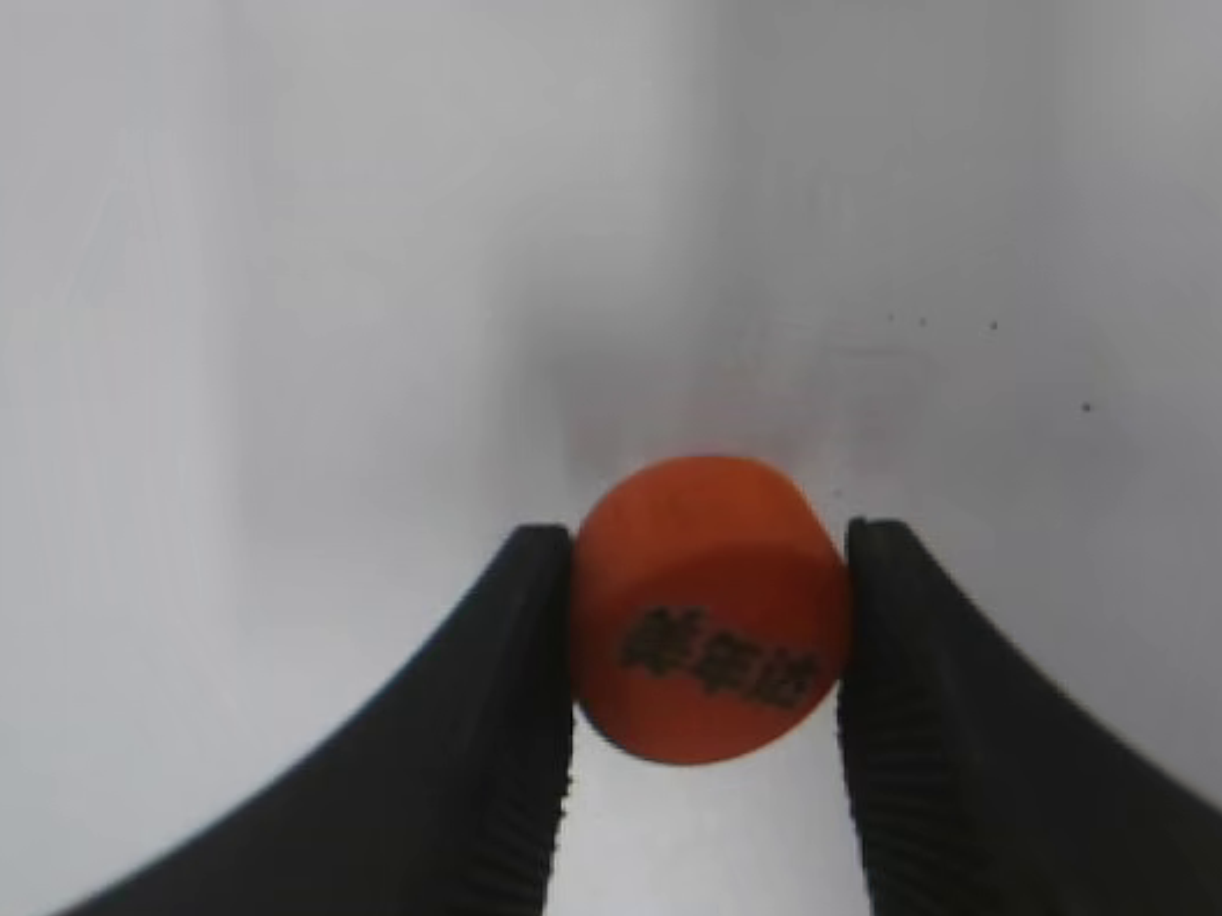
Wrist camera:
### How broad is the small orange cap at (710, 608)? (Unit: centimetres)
about 3 cm

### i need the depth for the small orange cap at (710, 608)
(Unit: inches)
about 4 in

